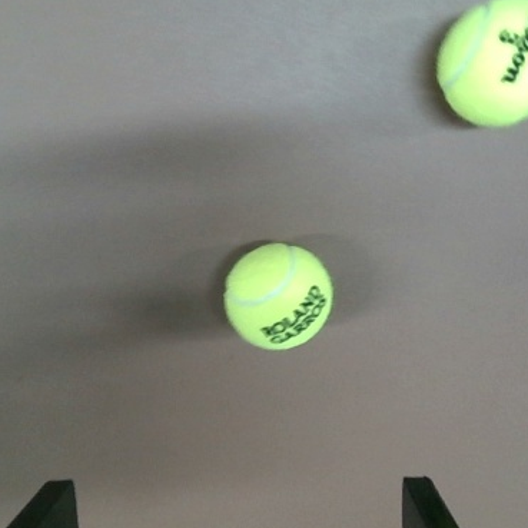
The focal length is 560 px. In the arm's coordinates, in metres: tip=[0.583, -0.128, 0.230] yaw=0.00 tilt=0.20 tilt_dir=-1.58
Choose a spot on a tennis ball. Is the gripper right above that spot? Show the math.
Tennis ball: at (504, 56)
Spot straight below the gripper: (255, 296)
Gap right in the picture ≈ 0.135 m
Gap up in the picture ≈ 0.133 m
Picture right, in the arm's axes = (cos(yaw), sin(yaw)) = (cos(0.00), sin(0.00)) = (1.000, 0.000)
Picture up, in the arm's axes = (-sin(yaw), cos(yaw)) = (0.000, 1.000)
Move = gap right · picture right + gap up · picture up = 0.135 · (1.000, 0.000) + 0.133 · (0.000, 1.000) = (0.135, 0.133) m
New position = tip + move = (0.583, -0.128) + (0.135, 0.133) = (0.718, 0.005) m
Distance to move = √(0.135² + 0.133²) = 0.190 m
Lined up (within 0.02 m)? 0.190 ≥ 0.02, so no
